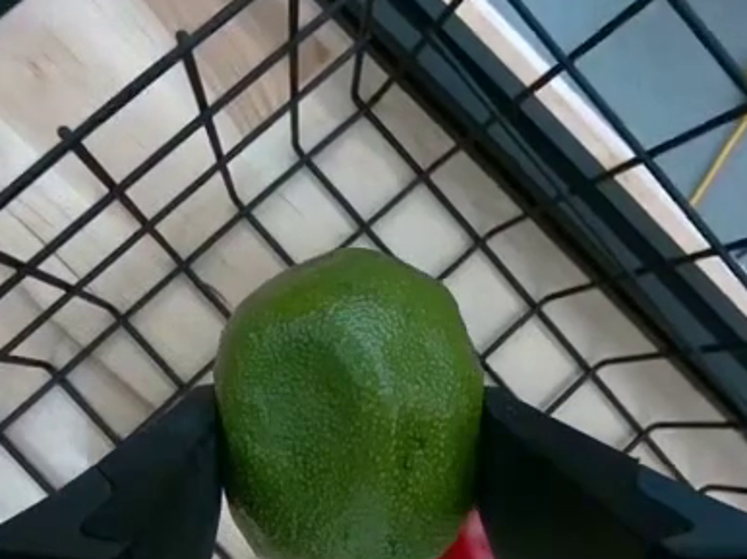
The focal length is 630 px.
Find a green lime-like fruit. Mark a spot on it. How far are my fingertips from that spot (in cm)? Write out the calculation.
Where the fingertips would meet: pixel (360, 419), depth ≈ 10.9 cm
Green lime-like fruit: pixel (349, 412), depth ≈ 8.6 cm
Ahead = object depth − fingertip depth = 8.6 − 10.9 = -2.3 cm
Right of the fingertips ≈ -0.4 cm
Down from the fingertips ≈ -0.5 cm
Distance = √(ahead² + right² + down²) = √((-2.3)² + (-0.4)² + (-0.5)²) = 2.4 cm
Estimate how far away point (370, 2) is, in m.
0.183
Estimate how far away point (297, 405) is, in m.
0.088
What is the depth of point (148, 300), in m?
0.194
